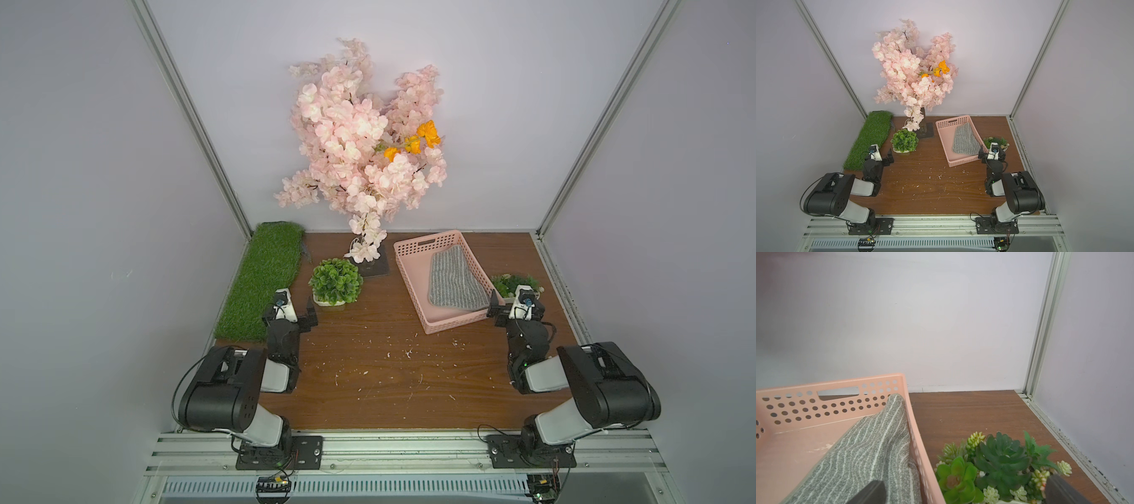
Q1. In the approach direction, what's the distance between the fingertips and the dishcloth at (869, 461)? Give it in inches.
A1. About 3.8 inches along the axis.

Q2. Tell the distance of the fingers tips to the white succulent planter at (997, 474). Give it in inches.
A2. I estimate 4.1 inches.

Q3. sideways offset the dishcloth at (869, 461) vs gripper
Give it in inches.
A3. Best guess: 4.6 inches left.

